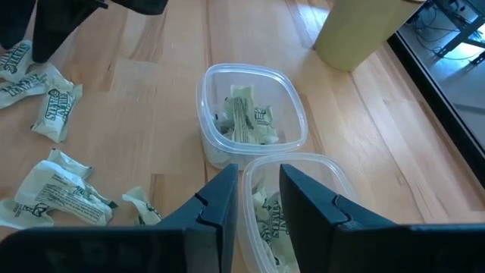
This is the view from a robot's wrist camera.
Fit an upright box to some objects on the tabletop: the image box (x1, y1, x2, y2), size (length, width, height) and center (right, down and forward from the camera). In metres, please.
1. clear plastic container: [197, 64, 308, 170], [0.090, 0.088, 0.057], [0.002, -0.009, 0.216] m

